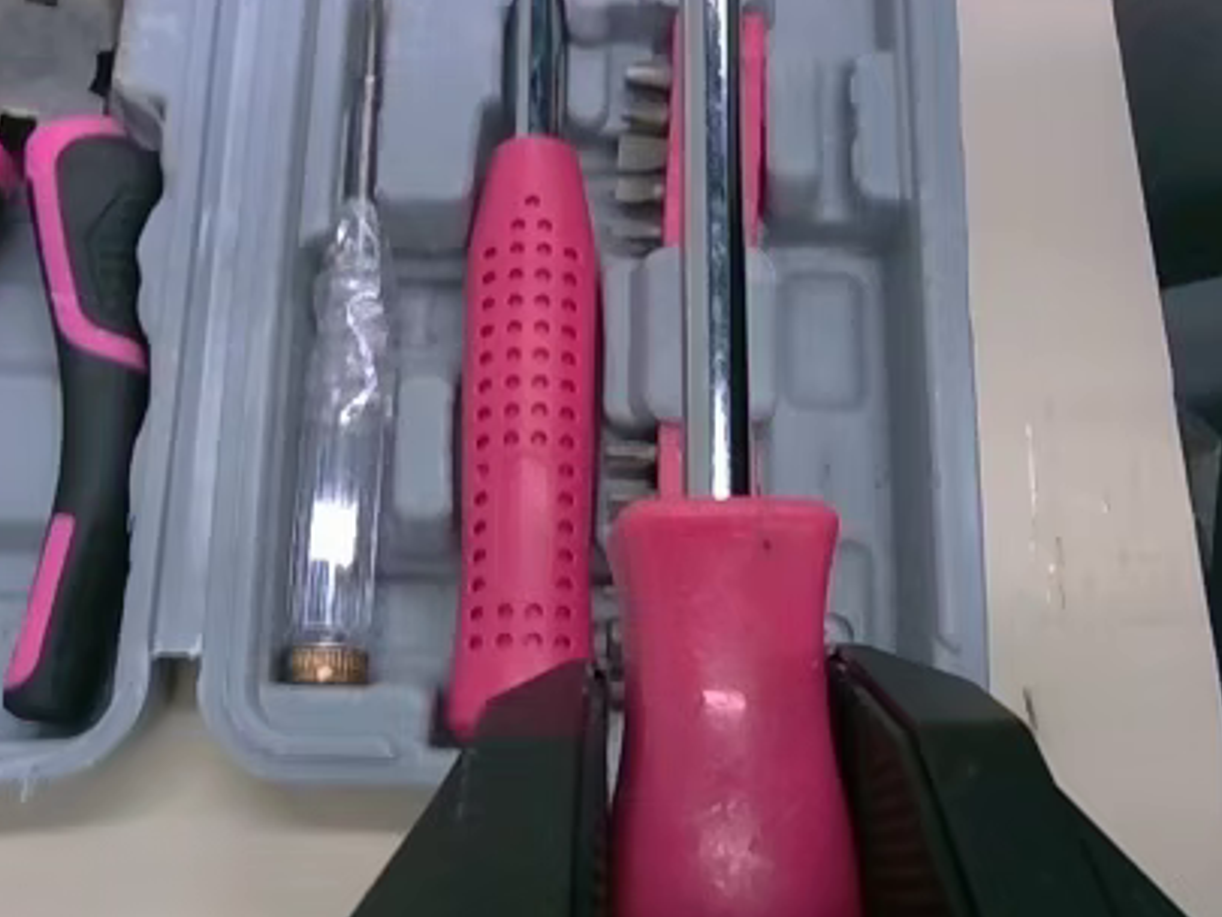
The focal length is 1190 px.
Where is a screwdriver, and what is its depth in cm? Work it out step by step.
Position in the image: (526, 478)
Opposite edges: (468, 307), (595, 313)
Size in the image = sqrt((595 - 468)**2 + (313 - 307)**2) = 127 px
True size ~ 2.1 cm
Depth = focal length * true size / size in the image = 1190 * 2.1 / 127 = 19.7 cm
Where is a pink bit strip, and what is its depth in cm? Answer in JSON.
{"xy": [49, 140], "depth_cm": 20.1}
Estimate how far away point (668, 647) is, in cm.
9.0
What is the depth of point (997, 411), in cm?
21.3
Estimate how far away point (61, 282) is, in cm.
19.7
